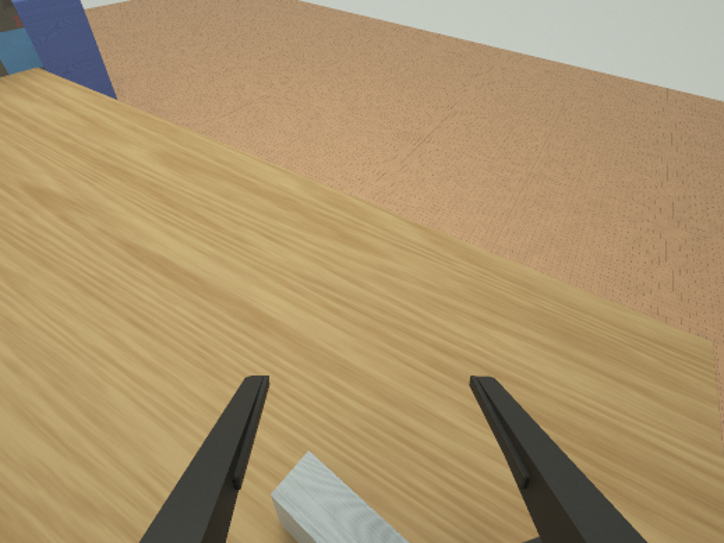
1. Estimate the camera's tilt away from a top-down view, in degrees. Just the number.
44
